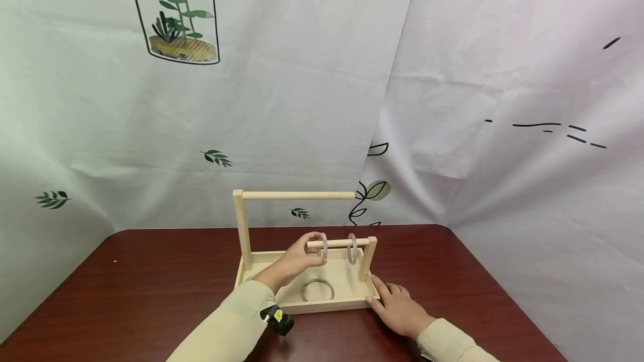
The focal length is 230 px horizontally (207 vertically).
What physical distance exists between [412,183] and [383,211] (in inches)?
5.09

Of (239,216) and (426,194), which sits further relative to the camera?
(426,194)

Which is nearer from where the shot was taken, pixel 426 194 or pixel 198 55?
pixel 198 55

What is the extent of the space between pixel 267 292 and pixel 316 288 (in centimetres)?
18.5

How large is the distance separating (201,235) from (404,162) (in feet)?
1.993

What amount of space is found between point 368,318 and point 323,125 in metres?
0.461

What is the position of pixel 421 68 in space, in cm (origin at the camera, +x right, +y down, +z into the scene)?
(20.9, -27.8, 51.3)

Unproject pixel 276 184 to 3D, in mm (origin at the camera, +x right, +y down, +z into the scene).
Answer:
(-132, 7, 605)

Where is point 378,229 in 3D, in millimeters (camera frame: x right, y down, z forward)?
(168, 173, 753)

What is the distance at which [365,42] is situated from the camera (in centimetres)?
43.7

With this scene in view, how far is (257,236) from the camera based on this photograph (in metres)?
0.743

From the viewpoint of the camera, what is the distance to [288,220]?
2.259 feet

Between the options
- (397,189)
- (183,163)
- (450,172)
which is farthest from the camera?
(397,189)

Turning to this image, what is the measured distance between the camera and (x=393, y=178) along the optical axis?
67.0 cm

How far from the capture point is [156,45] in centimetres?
38.6

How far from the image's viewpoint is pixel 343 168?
1.972 ft

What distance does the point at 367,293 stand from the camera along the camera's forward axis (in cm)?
53.3

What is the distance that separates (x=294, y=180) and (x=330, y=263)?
0.252 meters

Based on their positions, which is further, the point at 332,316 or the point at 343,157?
the point at 343,157

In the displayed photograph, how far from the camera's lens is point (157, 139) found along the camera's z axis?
488mm

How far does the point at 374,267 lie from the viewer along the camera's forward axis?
60.4 centimetres

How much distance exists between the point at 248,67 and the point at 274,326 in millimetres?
504

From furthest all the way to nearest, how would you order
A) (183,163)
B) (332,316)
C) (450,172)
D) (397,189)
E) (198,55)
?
(397,189) > (450,172) > (183,163) > (332,316) > (198,55)
